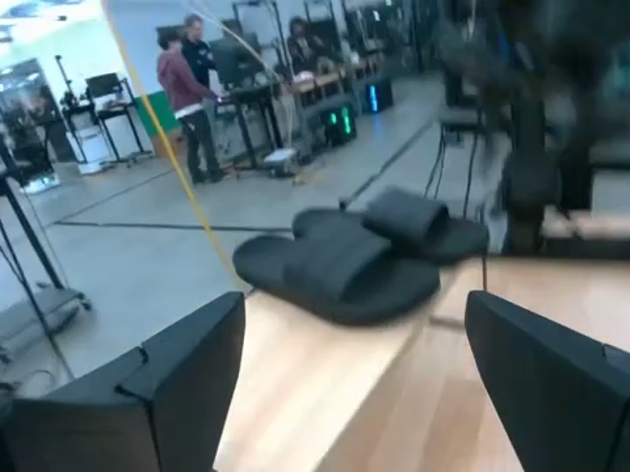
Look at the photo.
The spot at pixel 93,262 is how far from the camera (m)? 3.5
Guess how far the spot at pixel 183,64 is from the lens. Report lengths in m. 4.5
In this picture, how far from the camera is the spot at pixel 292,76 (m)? 5.0
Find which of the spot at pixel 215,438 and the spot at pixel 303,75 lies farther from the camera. spot at pixel 303,75
